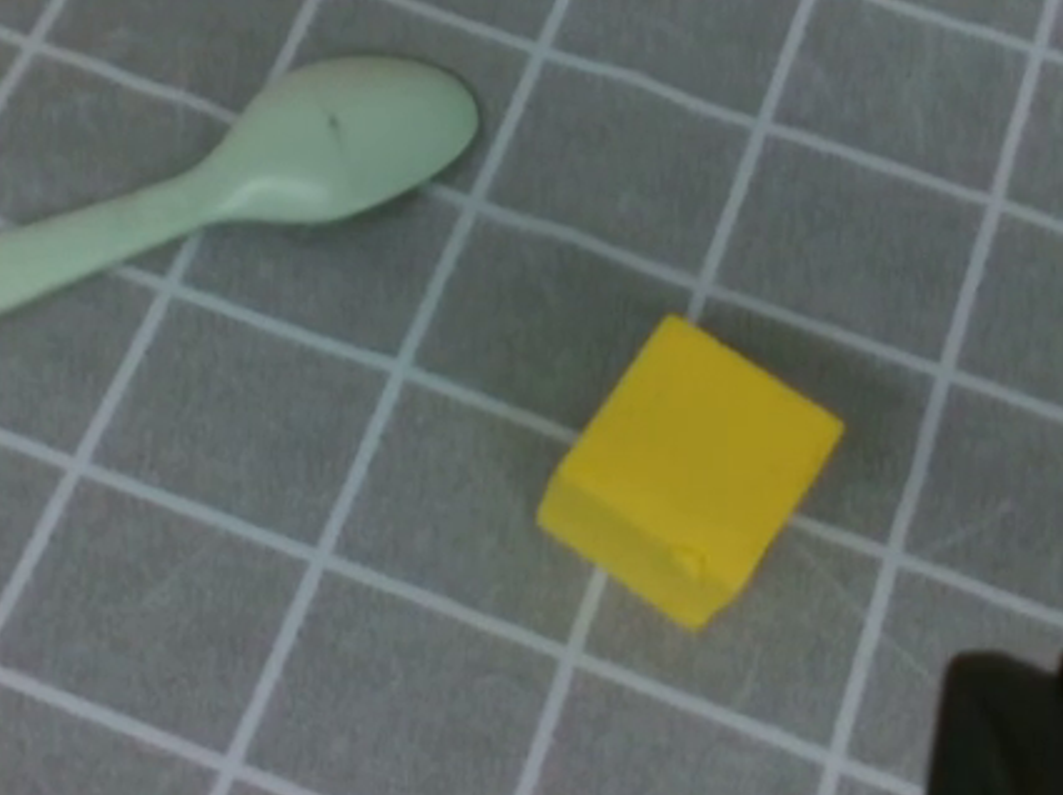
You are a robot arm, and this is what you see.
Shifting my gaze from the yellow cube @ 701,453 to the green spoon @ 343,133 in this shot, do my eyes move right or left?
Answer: left
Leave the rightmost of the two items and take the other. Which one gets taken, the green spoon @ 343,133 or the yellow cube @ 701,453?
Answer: the green spoon
